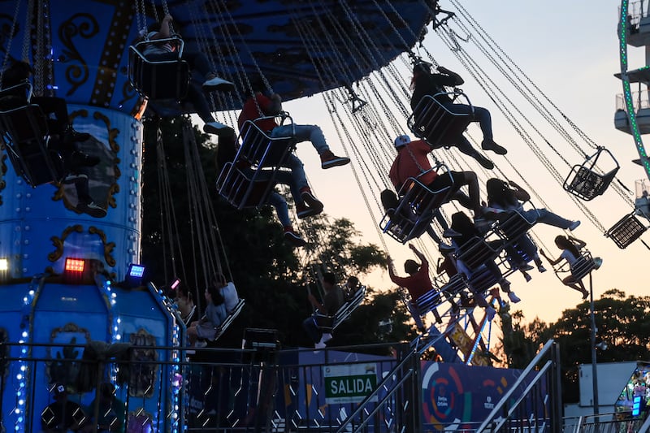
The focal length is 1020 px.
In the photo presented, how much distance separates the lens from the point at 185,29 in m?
17.1

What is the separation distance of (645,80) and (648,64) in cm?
76

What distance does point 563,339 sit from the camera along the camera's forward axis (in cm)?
6738

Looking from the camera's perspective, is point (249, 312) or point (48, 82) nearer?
point (48, 82)

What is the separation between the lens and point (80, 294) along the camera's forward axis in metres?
14.4

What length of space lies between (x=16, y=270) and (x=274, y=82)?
289 inches

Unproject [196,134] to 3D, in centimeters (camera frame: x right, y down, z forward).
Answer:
(-415, -265, 3294)

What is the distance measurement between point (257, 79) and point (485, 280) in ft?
21.0

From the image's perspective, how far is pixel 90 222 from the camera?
1491 cm

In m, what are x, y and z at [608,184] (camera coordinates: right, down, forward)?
(4.32, -0.48, 15.55)

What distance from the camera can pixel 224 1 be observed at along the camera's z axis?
16.3m

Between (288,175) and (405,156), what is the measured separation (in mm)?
1834

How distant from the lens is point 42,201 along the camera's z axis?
1476cm

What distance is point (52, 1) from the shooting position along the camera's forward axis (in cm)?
1509

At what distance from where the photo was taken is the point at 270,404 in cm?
890

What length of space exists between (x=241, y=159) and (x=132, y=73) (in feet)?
5.52

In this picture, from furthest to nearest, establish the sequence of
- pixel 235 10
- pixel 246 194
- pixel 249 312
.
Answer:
pixel 249 312 > pixel 235 10 > pixel 246 194

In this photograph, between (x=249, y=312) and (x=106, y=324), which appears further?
(x=249, y=312)

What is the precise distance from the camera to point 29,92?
37.6ft

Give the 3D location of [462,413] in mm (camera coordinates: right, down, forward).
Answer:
(2666, 3823, 19781)

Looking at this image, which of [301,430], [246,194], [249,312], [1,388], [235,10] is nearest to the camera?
[1,388]

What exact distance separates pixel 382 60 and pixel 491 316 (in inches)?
222
